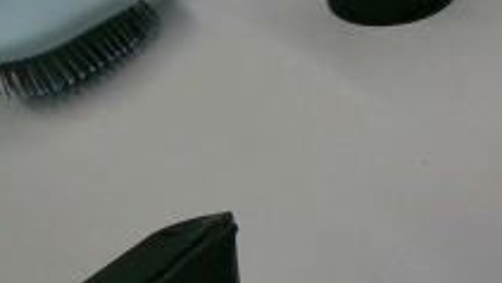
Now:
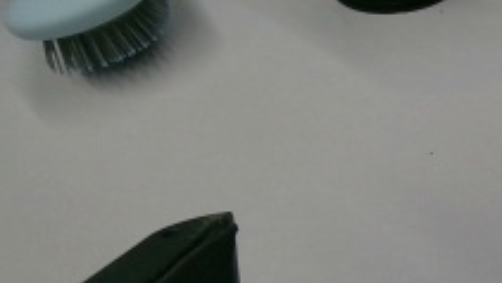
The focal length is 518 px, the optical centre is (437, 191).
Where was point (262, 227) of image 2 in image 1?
[259, 235]
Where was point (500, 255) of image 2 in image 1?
[495, 259]
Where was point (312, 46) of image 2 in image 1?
[309, 58]
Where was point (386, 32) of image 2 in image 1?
[382, 43]
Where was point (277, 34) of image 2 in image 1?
[274, 47]
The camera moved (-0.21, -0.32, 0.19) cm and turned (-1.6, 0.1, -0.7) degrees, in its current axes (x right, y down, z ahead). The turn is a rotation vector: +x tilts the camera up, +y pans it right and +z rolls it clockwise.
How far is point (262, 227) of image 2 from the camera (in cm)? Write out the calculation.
Match in image 1: (259, 235)
Lens distortion: small
With the camera's turn undone = (259, 235) rotated by (1.6, -0.1, 0.7) degrees = (258, 218)
Shift in y = 218 - 227 = -9 px, too small to triangulate
Depth by eye ≈ 20.4 cm
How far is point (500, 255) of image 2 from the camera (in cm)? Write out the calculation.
Match in image 1: (495, 259)
Lens distortion: small
With the camera's turn undone = (495, 259) rotated by (1.6, -0.1, 0.7) degrees = (493, 245)
Shift in y = 245 - 255 = -10 px
Pixels from centre = 245 - 191 = 54 px
Depth = (focal length * move down - pixels from centre * move ahead) / shift = (518 * (-0.32) - 54 * 0.19) / (-10) = (-165.76 - 10.26) / (-10) = -176.02 / (-10) = 17.6 cm
